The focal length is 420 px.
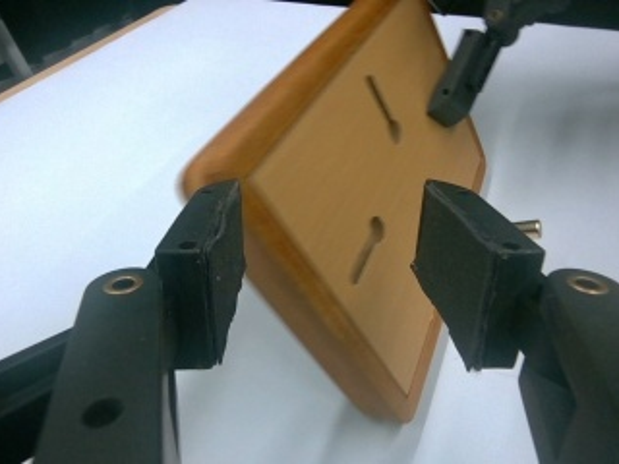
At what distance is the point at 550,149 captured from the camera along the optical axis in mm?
283

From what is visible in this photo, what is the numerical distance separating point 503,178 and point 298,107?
0.186 meters

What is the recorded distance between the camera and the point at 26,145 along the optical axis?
1.098ft

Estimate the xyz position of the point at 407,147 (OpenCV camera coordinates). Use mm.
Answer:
(42, -36, 182)

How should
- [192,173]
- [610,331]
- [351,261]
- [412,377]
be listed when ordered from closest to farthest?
[610,331] < [192,173] < [351,261] < [412,377]

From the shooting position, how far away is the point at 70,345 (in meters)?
0.060

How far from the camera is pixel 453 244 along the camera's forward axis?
0.091 metres

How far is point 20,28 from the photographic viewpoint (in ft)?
4.692

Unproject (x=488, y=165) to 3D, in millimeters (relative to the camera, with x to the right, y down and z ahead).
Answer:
(117, -44, 276)

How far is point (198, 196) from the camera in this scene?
0.097m

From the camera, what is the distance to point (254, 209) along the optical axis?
10.7 cm

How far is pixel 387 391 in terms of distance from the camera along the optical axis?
0.503 feet

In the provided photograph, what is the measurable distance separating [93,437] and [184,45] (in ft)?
1.583

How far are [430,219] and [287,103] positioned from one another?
0.057 meters

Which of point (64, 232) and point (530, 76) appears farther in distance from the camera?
point (530, 76)

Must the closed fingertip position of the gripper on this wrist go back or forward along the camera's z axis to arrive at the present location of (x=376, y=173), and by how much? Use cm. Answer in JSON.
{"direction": "forward", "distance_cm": 5.5}

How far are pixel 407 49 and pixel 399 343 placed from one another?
130mm

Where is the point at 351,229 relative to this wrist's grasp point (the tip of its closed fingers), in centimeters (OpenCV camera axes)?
(1.0, 0.4, 3.6)

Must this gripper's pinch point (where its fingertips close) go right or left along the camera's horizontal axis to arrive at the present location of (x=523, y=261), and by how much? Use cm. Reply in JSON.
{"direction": "right", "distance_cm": 3.5}

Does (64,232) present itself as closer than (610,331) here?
No

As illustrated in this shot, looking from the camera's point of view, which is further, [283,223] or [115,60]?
[115,60]

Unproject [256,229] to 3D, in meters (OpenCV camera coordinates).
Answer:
(-0.014, -0.001, 0.109)

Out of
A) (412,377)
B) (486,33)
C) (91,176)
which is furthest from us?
(91,176)

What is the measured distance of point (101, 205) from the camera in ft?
0.902

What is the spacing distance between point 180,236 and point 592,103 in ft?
1.166

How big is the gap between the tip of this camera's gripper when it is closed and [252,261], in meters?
0.026

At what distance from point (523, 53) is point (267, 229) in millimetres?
386
